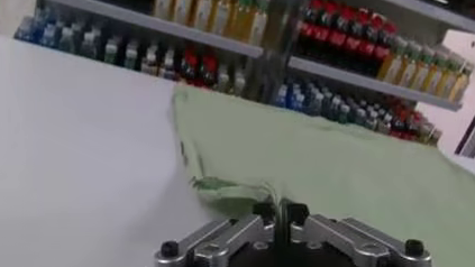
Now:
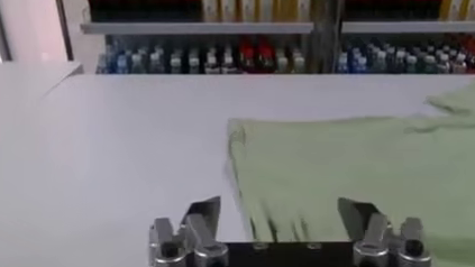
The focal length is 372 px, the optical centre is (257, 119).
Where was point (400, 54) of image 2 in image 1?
[335, 100]
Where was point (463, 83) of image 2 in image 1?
[395, 146]
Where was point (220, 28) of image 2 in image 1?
[168, 27]
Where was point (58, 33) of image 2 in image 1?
out of view
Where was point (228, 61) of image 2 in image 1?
[168, 62]
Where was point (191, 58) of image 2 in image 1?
[129, 50]
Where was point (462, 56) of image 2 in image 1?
[388, 117]
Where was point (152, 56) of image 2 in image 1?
[86, 35]
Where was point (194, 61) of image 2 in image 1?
[132, 53]
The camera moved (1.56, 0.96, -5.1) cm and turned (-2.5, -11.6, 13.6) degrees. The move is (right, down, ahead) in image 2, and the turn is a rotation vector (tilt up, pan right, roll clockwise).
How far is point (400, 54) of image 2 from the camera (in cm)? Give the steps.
Match in image 1: (335, 100)
Lens distortion: small
With the camera's turn undone = (335, 100) rotated by (2.5, 11.6, -13.6) degrees = (409, 54)
Shift in x = 409 - 400 = 9 px, too small to triangulate
Depth by eye ≈ 156.9 cm
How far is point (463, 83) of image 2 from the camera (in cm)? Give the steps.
Match in image 1: (395, 146)
Lens distortion: small
With the camera's turn undone = (395, 146) rotated by (2.5, 11.6, -13.6) degrees = (489, 86)
Shift in x = 489 - 463 = 26 px
Pixels from centre = 489 - 257 = 232 px
Depth = (focal length × move right - pixels from centre × move ahead) / shift = (372 × 1.56 - 232 × (-5.1)) / 26 = (580.32 - (-1183.2)) / 26 = 1763.52 / 26 = 67.8 cm
